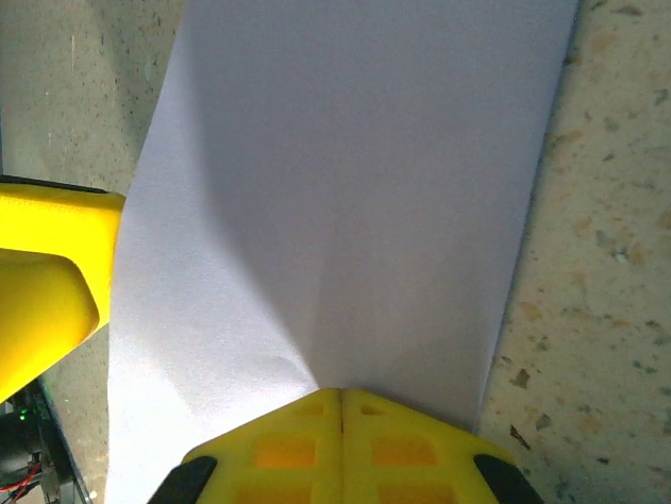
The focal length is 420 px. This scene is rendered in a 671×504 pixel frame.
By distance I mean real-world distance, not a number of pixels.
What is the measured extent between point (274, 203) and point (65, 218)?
0.183ft

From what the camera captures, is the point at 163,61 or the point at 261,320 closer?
the point at 261,320

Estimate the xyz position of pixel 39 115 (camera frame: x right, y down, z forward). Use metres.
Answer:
(-0.237, -0.110, 0.333)

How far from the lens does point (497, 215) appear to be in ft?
0.23

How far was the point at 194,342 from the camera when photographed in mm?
126

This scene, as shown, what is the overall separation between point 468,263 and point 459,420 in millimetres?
29

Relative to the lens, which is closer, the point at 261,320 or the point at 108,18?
the point at 261,320

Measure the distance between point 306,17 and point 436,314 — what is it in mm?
76

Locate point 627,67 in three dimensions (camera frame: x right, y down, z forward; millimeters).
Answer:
(39, -25, 55)

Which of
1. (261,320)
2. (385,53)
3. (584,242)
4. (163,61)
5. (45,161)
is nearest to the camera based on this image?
(584,242)

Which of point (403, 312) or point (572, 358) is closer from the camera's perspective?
point (572, 358)

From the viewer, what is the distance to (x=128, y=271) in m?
0.12

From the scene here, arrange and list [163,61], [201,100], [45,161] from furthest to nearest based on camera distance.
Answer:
[45,161] > [163,61] > [201,100]

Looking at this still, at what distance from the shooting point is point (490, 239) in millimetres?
70

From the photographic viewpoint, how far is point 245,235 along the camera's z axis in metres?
0.12

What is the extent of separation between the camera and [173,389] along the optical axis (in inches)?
5.23

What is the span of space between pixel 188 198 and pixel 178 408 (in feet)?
0.23

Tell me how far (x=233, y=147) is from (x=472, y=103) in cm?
7.6

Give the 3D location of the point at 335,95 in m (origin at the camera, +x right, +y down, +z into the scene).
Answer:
(0.000, -0.036, 0.095)

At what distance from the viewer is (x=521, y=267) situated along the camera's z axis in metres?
0.07

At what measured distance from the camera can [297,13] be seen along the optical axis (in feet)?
0.34

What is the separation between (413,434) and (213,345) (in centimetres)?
7.2

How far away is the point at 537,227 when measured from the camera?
65mm
